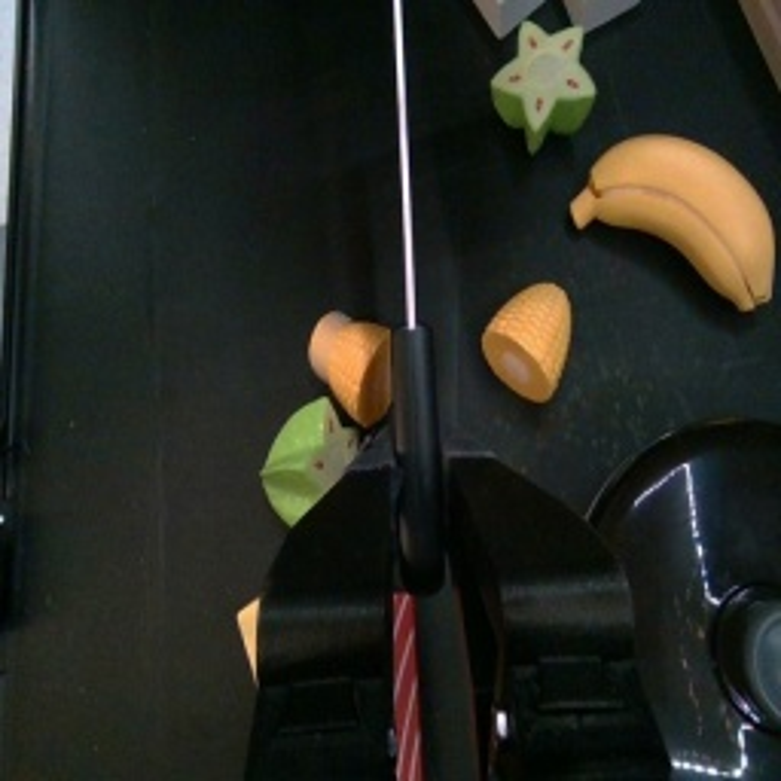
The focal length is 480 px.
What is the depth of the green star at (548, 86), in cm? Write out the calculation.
Actual span ~ 4.5 cm
Opposite edges: (507, 64), (589, 109)
Span in pixels = sqrt((589 - 507)**2 + (109 - 64)**2) = 94 px
Distance from the camera = focal length * actual span / span in pixels = 480 * 4.5 / 94 = 23.0 cm
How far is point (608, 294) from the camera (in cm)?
24.0
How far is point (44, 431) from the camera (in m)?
0.29
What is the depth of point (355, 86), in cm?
29.2
